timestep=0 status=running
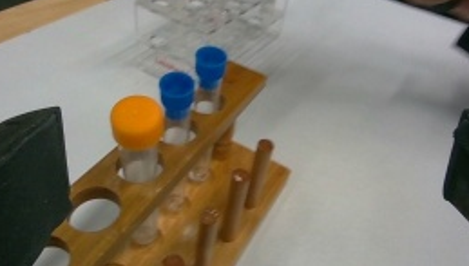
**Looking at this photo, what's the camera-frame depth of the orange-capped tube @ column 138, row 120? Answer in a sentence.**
The orange-capped tube @ column 138, row 120 sits 6.0 inches from the camera.

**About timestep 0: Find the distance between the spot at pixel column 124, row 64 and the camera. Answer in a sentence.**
By my estimate, the spot at pixel column 124, row 64 is 15.2 inches from the camera.

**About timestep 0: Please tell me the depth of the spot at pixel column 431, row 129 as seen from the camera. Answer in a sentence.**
The z-distance from the camera to the spot at pixel column 431, row 129 is 14.6 inches.

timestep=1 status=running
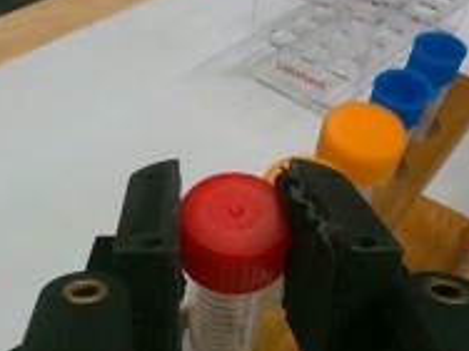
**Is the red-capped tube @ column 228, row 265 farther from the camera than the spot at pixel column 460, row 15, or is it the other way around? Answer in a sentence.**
Ranking the red-capped tube @ column 228, row 265 and the spot at pixel column 460, row 15 by depth, the farther comes out as the spot at pixel column 460, row 15.

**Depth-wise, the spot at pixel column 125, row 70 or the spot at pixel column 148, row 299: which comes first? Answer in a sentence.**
Between the spot at pixel column 125, row 70 and the spot at pixel column 148, row 299, the lens is nearest to the spot at pixel column 148, row 299.

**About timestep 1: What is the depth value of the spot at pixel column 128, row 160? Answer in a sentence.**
The camera is separated from the spot at pixel column 128, row 160 by 12.2 inches.

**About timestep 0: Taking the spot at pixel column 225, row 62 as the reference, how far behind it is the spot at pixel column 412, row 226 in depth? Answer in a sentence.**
The camera's distance to the spot at pixel column 412, row 226 is greater than its distance to the spot at pixel column 225, row 62 by 3.8 inches.

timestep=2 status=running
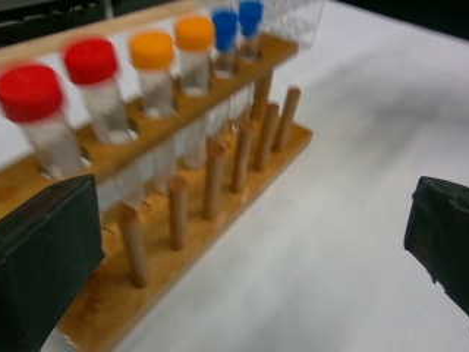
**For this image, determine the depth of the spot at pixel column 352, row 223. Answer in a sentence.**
The camera depth at the spot at pixel column 352, row 223 is 9.5 inches.

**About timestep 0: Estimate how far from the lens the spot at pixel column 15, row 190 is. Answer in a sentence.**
By my estimate, the spot at pixel column 15, row 190 is 2.7 inches from the camera.

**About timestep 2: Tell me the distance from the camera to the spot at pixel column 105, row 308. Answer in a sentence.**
Looking through the camera, the spot at pixel column 105, row 308 is about 6.5 inches away.

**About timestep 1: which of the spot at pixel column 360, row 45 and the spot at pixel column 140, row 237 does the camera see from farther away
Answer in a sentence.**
Of the two, the spot at pixel column 360, row 45 and the spot at pixel column 140, row 237, the farther is the spot at pixel column 360, row 45.

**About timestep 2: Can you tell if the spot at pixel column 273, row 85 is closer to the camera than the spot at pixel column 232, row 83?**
No

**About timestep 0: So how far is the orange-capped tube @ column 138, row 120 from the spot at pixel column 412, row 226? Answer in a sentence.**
The distance separating the orange-capped tube @ column 138, row 120 and the spot at pixel column 412, row 226 is roughly 8.8 inches.

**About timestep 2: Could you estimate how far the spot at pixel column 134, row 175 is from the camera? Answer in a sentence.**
The z-distance from the camera to the spot at pixel column 134, row 175 is 7.1 inches.

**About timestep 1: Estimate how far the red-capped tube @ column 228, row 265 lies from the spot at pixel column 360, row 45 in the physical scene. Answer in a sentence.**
The spot at pixel column 360, row 45 and the red-capped tube @ column 228, row 265 are 9.9 inches apart.

